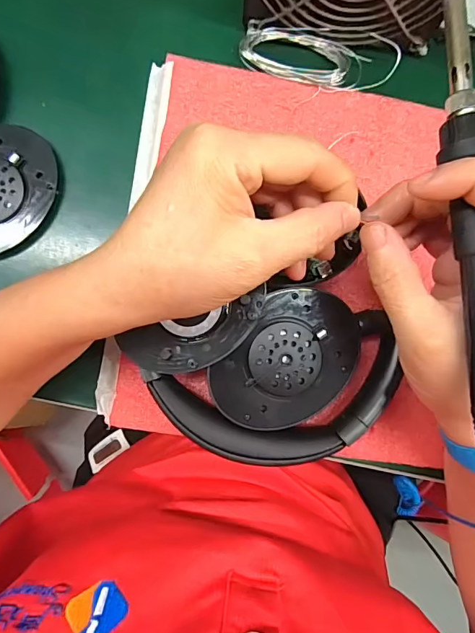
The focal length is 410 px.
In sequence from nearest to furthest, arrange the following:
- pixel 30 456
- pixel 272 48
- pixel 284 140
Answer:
1. pixel 284 140
2. pixel 272 48
3. pixel 30 456

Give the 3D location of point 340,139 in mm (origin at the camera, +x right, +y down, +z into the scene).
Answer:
(65, -113, 262)

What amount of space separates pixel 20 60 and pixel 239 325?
21.4 cm

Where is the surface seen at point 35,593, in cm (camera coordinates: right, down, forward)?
(-9.6, 13.2, 19.6)

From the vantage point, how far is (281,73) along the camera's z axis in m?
0.265

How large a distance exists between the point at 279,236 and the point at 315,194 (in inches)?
1.47

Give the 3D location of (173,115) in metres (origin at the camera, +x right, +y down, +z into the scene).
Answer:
(-0.040, -0.126, 0.259)

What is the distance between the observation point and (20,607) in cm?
18.8

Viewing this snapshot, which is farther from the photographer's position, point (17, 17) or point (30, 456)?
point (30, 456)

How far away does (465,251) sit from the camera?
0.165m

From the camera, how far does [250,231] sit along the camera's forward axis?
16.0 centimetres

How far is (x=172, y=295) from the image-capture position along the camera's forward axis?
6.48 inches

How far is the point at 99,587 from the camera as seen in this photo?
0.668 feet

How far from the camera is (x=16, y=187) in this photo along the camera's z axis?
25.2 centimetres

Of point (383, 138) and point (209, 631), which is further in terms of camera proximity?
point (383, 138)

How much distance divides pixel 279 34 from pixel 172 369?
222 millimetres

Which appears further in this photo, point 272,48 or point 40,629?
point 272,48

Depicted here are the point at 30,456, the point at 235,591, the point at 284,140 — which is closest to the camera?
the point at 284,140

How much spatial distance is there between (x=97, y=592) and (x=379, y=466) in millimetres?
175

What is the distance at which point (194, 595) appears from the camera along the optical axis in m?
0.212

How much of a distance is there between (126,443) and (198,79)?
0.370 meters

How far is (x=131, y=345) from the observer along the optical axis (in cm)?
22.4

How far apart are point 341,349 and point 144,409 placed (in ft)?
0.410
